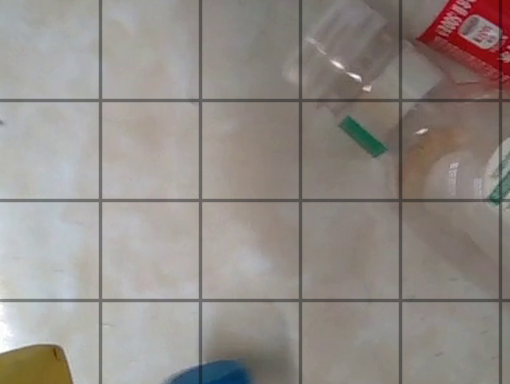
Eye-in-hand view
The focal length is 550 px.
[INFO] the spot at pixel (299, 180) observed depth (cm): 22
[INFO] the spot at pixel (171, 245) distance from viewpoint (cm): 22
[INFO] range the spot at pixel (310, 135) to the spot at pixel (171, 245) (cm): 7
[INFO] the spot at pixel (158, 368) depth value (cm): 22
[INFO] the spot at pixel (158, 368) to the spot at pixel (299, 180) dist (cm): 9
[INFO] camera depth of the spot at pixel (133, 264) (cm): 22
